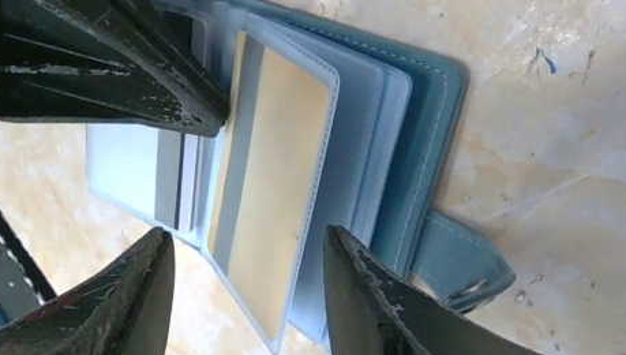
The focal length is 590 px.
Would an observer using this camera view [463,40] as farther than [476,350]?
Yes

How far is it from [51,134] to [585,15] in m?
0.249

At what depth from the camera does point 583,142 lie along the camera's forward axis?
141mm

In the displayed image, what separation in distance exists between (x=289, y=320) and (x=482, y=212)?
0.084 meters

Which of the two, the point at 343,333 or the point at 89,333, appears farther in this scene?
the point at 343,333

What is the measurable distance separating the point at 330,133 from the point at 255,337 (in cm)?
11.2

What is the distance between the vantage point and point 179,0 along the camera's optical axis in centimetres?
19.6

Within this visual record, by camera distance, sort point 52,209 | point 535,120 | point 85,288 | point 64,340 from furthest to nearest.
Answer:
1. point 52,209
2. point 535,120
3. point 85,288
4. point 64,340

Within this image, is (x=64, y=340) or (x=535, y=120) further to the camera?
(x=535, y=120)

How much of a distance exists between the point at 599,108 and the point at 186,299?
7.21 inches

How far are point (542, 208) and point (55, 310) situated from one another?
0.378 feet

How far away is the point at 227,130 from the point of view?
0.196 meters

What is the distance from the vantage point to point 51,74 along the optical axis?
181mm

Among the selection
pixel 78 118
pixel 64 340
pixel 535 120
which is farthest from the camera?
pixel 78 118

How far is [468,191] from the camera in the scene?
16.1 centimetres

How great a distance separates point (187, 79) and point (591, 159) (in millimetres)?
113

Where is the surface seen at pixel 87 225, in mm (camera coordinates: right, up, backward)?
(-114, -25, -292)

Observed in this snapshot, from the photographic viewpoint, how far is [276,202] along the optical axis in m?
0.178

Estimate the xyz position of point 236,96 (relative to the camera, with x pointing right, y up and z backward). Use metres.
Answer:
(-0.025, 0.026, -0.190)

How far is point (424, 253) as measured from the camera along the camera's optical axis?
17.2cm

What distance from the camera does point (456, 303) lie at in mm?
171

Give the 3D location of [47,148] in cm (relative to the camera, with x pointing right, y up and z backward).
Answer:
(-13.9, 1.5, -29.6)

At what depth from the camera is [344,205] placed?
0.555 feet
